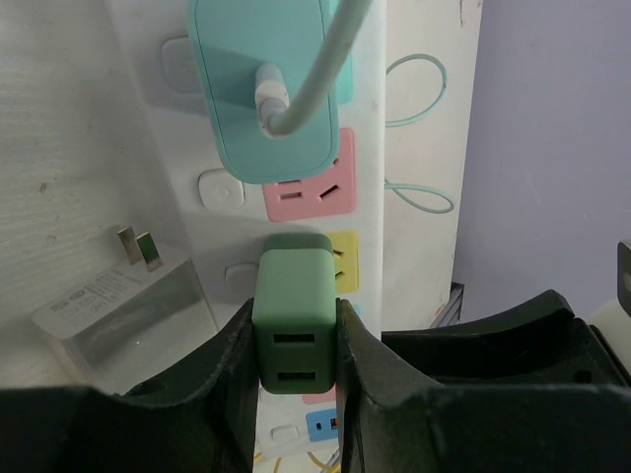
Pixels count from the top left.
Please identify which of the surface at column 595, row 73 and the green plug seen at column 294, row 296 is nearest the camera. the green plug seen at column 294, row 296
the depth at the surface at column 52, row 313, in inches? about 5.2 in
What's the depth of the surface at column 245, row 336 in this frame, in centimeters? about 10.4 cm
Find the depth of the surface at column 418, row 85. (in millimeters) about 379 mm
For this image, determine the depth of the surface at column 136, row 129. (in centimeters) about 15.4 cm
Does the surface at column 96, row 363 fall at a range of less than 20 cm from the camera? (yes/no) yes
